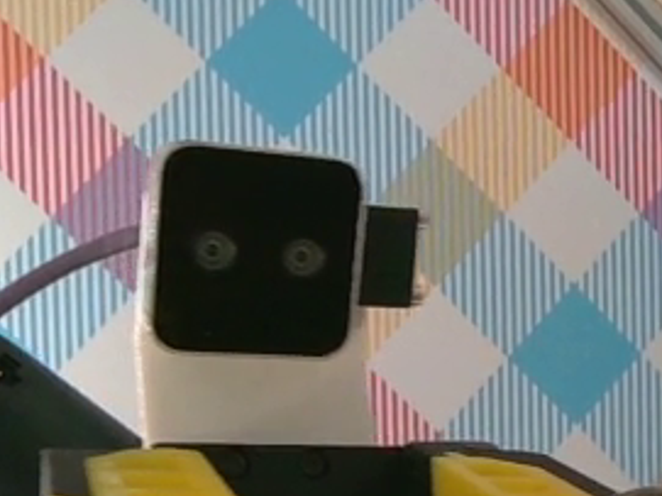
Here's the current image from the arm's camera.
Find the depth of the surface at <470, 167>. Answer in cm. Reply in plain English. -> From where the picture was taken, the surface at <470, 167> is about 82 cm away.
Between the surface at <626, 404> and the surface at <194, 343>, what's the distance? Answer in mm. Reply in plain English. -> The straight-line distance between the surface at <626, 404> and the surface at <194, 343> is 697 mm.
